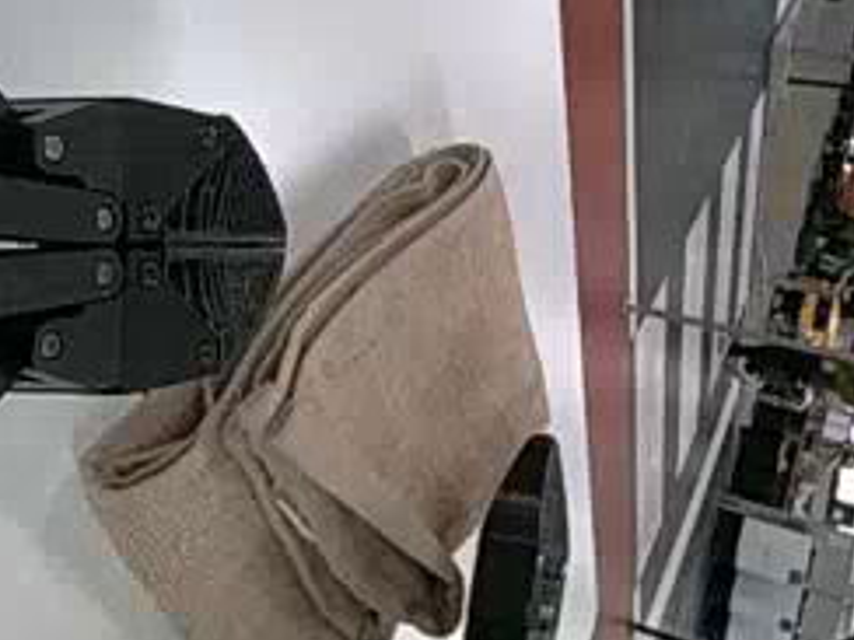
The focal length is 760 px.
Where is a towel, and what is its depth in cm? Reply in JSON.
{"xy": [292, 480], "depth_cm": 26.8}
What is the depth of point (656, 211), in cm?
397.2
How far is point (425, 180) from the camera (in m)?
0.33
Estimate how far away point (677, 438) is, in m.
5.43
